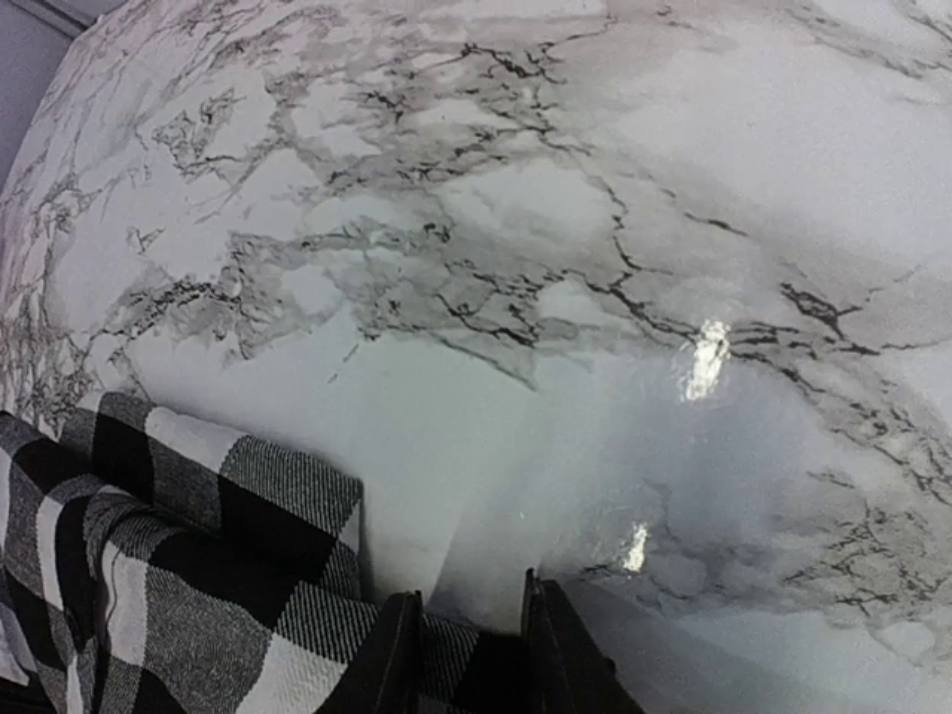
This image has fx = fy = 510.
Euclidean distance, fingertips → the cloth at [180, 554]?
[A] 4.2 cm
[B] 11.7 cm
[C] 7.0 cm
[C]
